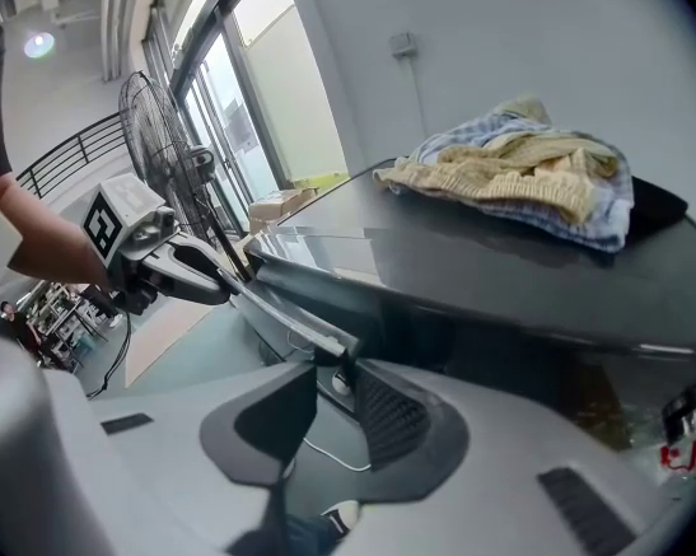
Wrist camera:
Going by depth from the camera, is the spot at (428,250) the nearer one relative to the spot at (288,239)? Return a boolean.
True
whether the spot at (224,134) is farther from the viewer than the spot at (477,300)
Return a boolean.
True
Tell me the distance between the camera and the spot at (280,250). Give it in cm. No need to be exact. Don't use digits.
Eighteen centimetres.
The spot at (201,172) to the spot at (453,177), how far? Give it in cm. No need to be exact. Don't use digits.
Seventy-four centimetres.
farther from camera: the spot at (453,177) or the spot at (201,172)?
The spot at (201,172).
